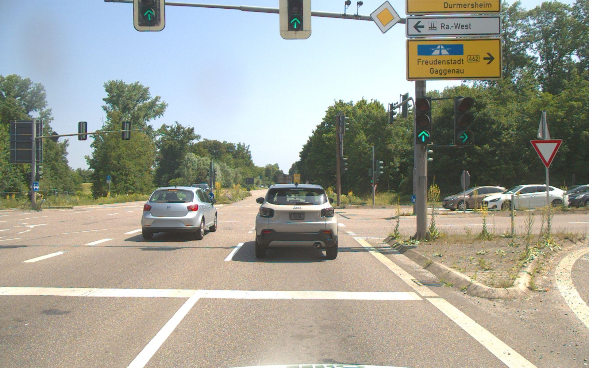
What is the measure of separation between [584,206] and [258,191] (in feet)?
66.5

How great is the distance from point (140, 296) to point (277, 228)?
3.56 meters

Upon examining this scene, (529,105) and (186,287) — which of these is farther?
(529,105)

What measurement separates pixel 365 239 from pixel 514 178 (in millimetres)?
39148

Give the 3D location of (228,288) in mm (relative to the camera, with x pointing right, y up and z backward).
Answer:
(-1065, -1531, -7390)

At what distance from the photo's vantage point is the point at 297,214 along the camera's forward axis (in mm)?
9887

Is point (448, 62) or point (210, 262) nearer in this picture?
point (210, 262)

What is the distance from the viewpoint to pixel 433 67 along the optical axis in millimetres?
12505

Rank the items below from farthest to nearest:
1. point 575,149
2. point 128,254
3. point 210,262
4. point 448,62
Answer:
1. point 575,149
2. point 448,62
3. point 128,254
4. point 210,262

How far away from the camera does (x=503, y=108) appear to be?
50587 mm

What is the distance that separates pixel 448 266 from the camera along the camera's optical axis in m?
8.79

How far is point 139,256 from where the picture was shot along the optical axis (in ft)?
34.7

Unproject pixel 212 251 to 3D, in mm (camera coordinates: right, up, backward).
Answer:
(-2032, -1564, -11528)

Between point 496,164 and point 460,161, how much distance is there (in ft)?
11.1

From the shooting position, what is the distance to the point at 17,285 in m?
7.32

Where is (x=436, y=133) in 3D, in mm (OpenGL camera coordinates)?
(14680, 4857, -52913)

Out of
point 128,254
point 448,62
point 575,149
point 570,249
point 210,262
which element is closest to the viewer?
point 210,262

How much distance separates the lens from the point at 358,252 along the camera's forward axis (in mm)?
11439

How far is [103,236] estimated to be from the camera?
14593 mm

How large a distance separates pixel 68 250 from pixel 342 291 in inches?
285

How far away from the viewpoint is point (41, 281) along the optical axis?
7.70 metres

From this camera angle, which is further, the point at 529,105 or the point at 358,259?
the point at 529,105

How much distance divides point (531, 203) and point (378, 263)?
19.6 m
